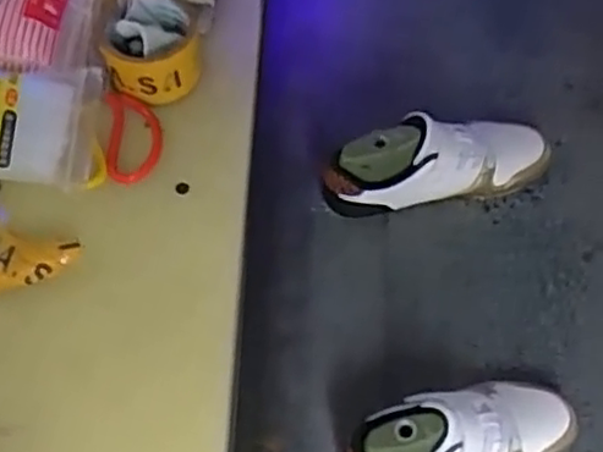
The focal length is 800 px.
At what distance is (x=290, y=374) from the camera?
2.259 ft

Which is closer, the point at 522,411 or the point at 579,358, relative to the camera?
the point at 522,411

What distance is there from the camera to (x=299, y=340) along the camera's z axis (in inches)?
27.58

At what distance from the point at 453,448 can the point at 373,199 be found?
0.794ft

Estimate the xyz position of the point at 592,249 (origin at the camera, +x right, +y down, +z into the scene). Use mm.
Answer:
(266, 22, 734)

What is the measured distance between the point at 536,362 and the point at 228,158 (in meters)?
0.32

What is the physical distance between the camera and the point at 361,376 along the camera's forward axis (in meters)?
0.69

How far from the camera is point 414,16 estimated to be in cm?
92.2

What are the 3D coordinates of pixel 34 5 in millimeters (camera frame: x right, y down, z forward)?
(-235, -194, 700)

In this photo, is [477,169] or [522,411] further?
[477,169]

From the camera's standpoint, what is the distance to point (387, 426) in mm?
593

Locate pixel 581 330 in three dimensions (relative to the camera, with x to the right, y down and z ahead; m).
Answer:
(0.245, 0.092, 0.700)

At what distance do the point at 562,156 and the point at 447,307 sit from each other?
194 millimetres

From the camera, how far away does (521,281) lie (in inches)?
28.23

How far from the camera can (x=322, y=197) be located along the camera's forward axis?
74.7 cm

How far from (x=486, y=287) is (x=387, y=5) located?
1.207 ft

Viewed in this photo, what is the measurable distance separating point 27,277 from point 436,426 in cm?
34.1

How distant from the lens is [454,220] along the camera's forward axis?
75.7 centimetres

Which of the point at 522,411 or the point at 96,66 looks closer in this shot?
the point at 522,411

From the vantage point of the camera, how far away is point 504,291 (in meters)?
0.71

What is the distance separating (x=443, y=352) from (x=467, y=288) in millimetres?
65
